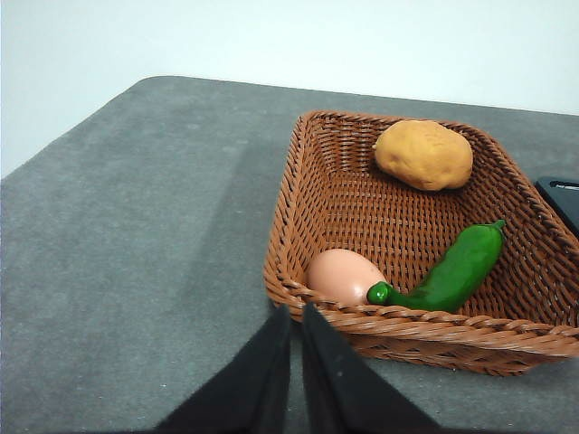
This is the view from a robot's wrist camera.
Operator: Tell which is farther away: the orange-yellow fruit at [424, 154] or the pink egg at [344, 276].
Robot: orange-yellow fruit
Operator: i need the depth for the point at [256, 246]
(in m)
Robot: 0.334
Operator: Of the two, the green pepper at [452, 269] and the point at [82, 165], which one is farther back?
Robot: point at [82, 165]
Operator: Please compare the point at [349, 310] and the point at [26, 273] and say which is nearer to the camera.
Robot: point at [349, 310]
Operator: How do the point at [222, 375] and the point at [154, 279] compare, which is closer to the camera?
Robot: point at [222, 375]
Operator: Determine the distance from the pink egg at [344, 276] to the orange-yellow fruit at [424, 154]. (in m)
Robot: 0.176
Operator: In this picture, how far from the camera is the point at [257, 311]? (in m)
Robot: 0.275
